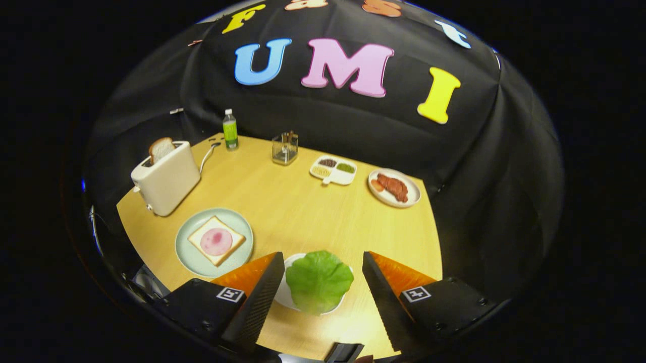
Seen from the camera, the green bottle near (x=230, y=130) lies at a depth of 0.593 m.
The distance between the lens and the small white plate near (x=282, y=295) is 0.239 m.
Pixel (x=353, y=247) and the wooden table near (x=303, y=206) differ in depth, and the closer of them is pixel (x=353, y=247).
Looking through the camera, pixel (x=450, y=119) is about 0.504 m away.
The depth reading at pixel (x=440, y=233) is 0.696 m.
